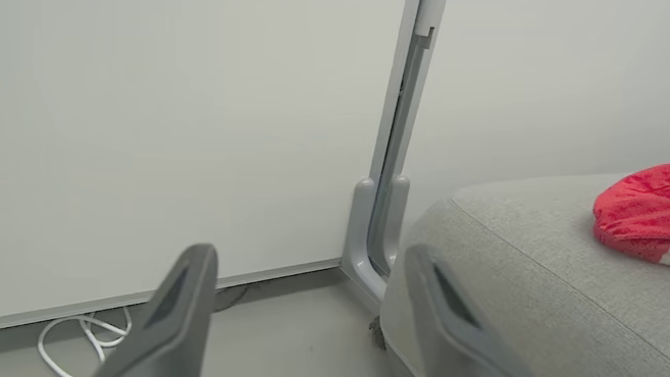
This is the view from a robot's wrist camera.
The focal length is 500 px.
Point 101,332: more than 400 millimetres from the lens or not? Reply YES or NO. YES
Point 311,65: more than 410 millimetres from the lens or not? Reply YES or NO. YES
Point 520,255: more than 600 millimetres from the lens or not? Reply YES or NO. NO
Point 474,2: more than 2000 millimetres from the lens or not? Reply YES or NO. NO
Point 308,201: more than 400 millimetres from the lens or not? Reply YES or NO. YES
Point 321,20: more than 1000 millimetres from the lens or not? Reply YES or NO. NO
